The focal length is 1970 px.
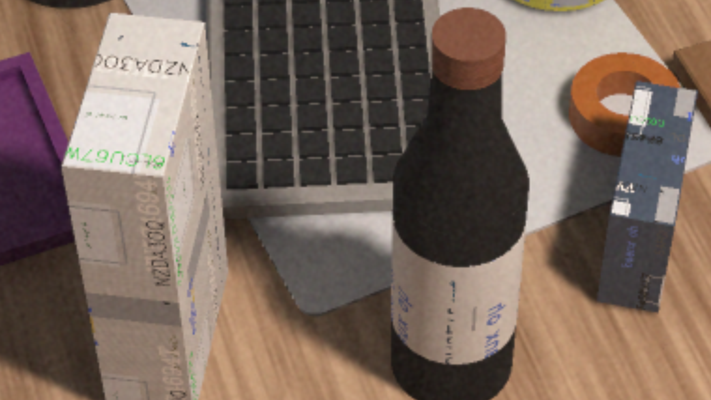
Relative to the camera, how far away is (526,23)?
1.113m

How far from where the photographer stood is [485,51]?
786 millimetres

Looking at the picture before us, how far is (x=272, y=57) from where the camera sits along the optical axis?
1075mm

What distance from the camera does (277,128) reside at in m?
1.042

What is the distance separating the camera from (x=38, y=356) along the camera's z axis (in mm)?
975

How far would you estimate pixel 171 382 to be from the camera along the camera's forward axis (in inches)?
36.55
